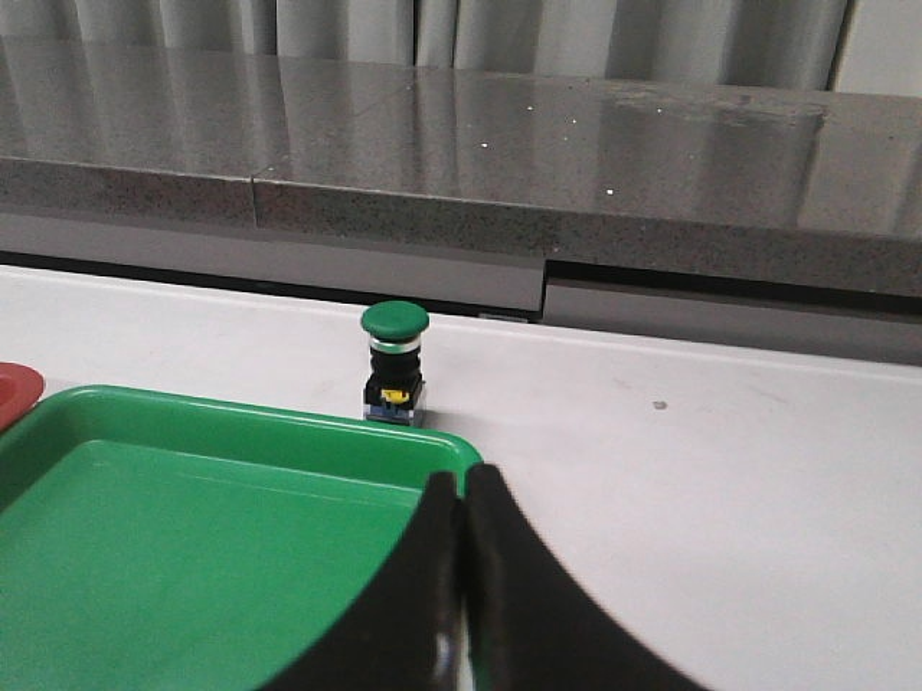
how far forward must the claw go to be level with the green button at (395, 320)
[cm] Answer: 26.9
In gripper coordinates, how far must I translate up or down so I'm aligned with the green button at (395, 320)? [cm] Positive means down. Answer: 6.2
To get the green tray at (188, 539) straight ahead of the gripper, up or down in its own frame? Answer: down
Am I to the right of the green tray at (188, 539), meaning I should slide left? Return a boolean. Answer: True
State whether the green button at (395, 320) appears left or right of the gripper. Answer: left
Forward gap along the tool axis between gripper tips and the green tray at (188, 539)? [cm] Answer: 18.8
